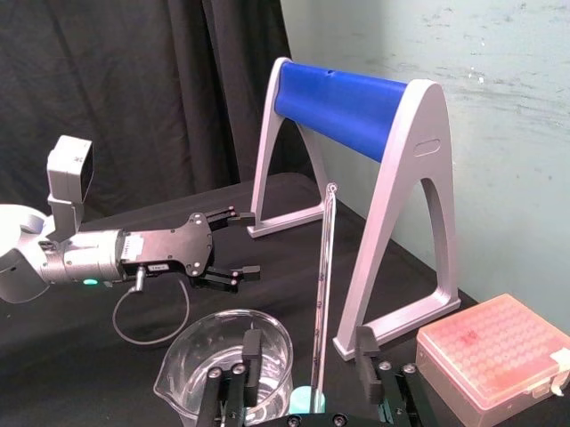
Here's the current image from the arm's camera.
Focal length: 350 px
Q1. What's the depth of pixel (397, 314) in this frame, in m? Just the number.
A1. 0.407

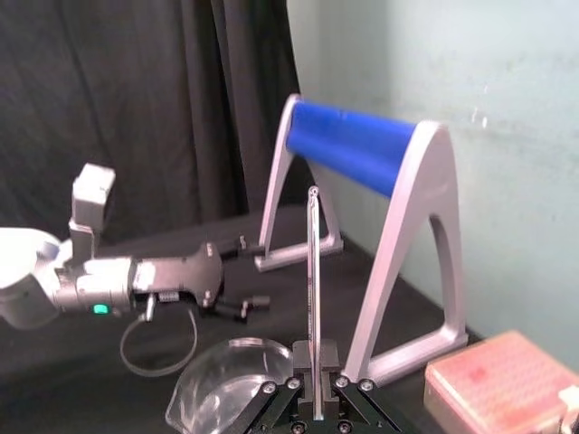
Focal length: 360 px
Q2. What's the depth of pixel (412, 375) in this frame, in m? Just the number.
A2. 0.399

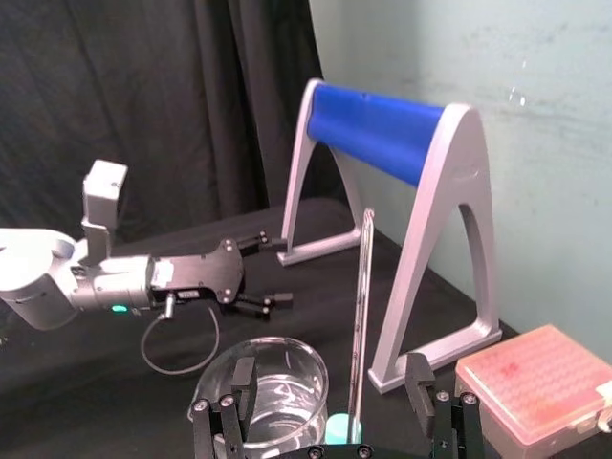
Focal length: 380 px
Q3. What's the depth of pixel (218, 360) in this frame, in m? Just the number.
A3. 0.295

